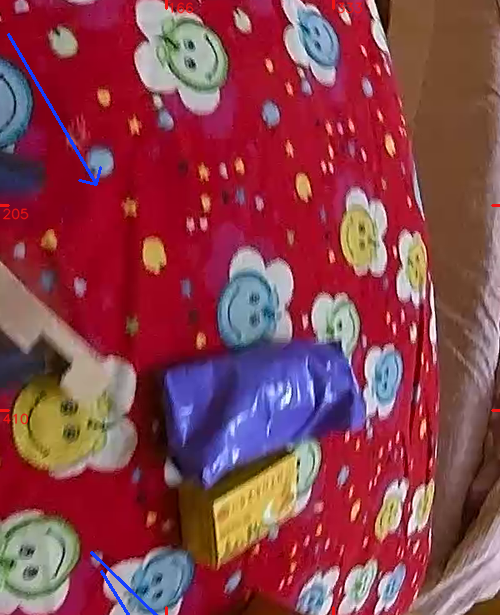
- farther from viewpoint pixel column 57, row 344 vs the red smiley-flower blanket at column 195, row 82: The red smiley-flower blanket at column 195, row 82
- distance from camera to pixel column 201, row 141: 0.155 metres
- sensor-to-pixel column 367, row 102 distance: 0.223 metres
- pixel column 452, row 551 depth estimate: 0.672 metres
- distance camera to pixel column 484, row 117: 0.838 metres
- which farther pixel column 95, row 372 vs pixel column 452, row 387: Pixel column 452, row 387
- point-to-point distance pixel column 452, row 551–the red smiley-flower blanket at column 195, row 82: 0.757 metres
